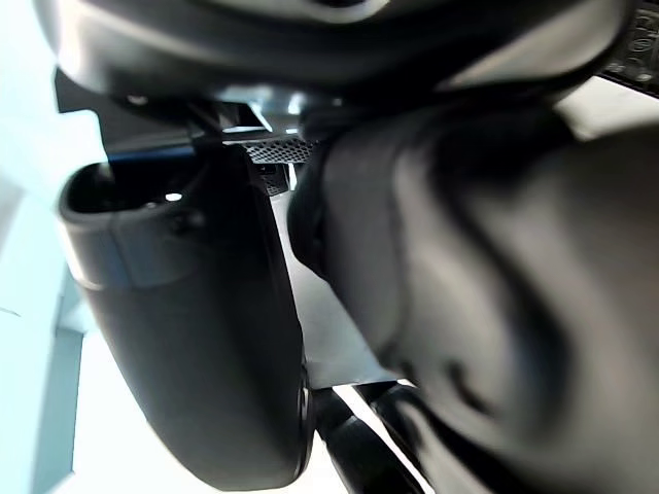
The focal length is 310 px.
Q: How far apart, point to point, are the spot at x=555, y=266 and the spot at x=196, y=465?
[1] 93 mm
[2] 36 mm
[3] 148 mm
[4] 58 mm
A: 1
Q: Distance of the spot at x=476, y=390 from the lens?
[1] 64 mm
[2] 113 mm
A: 1
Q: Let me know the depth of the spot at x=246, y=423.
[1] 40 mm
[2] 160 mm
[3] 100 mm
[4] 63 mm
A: 4
